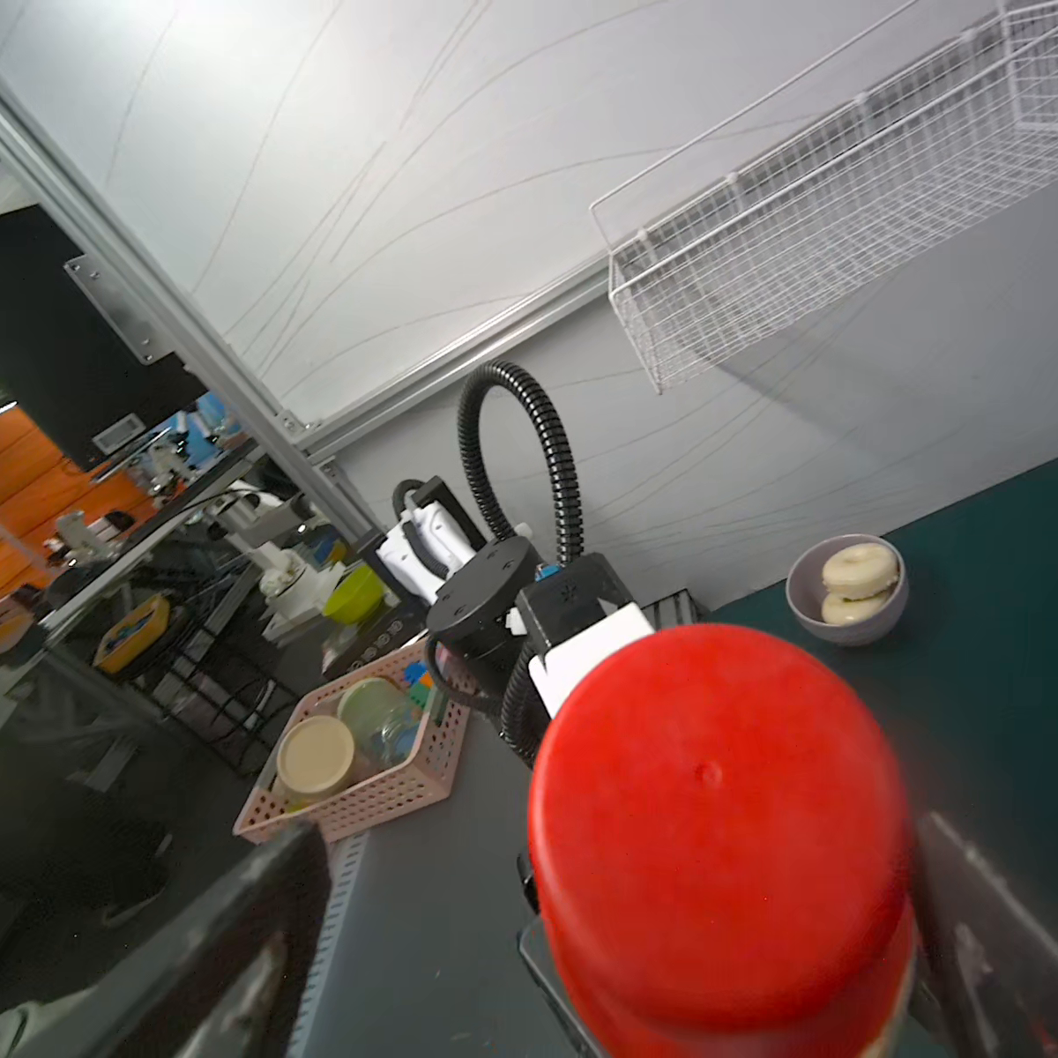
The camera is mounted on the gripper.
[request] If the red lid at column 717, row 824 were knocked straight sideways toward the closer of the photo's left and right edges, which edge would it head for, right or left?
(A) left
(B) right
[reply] (B) right
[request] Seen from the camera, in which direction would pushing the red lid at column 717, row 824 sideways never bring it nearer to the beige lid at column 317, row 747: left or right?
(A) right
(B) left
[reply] (A) right
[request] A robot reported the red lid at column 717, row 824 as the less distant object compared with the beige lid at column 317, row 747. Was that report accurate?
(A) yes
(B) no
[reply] (A) yes
